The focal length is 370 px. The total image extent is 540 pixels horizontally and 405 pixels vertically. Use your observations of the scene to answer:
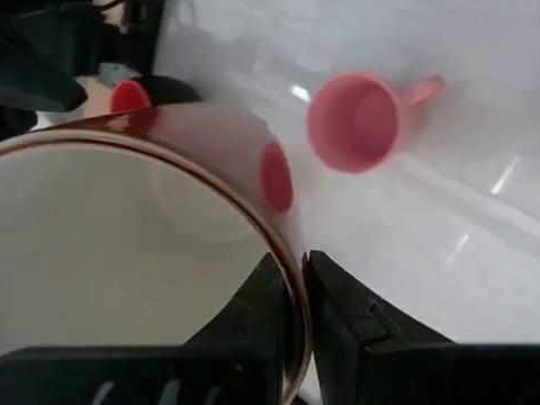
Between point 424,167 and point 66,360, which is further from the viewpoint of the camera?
point 424,167

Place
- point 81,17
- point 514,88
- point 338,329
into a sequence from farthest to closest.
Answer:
1. point 81,17
2. point 514,88
3. point 338,329

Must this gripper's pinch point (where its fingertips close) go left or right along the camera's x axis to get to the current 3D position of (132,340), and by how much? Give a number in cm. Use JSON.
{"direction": "left", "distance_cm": 6.2}

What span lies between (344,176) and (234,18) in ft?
0.847

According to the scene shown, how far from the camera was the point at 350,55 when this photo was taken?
404 millimetres

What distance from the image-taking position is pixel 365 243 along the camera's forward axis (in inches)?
17.33

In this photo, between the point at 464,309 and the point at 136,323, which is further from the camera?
the point at 464,309

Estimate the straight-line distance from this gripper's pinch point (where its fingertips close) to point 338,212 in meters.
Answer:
0.351

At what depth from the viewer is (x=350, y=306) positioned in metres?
0.070

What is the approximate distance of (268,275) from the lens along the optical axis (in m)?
0.087

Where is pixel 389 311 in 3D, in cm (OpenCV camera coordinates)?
(2.3, 2.1, 6.9)

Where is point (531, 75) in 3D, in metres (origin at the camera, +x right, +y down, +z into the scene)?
(0.228, -0.110, 0.316)

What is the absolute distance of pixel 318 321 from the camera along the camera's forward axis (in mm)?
89

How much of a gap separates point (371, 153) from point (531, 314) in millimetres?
220

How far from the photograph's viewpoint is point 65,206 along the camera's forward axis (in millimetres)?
129

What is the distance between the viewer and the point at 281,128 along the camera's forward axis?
47.6 centimetres

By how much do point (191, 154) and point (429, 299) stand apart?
39.7 cm

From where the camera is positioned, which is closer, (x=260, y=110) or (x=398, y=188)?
(x=398, y=188)

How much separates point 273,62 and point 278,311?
44.1 centimetres

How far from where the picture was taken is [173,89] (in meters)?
0.485

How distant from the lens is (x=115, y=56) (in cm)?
54.7

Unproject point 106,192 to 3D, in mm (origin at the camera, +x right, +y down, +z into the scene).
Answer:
(-63, -4, 140)

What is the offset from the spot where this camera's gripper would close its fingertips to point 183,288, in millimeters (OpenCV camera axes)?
(-46, 16, 44)

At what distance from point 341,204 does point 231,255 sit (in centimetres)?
30.6

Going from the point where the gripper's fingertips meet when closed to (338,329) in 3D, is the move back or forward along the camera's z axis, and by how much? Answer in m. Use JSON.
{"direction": "back", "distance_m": 0.036}

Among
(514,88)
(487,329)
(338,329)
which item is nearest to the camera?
(338,329)

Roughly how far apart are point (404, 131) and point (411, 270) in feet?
0.599
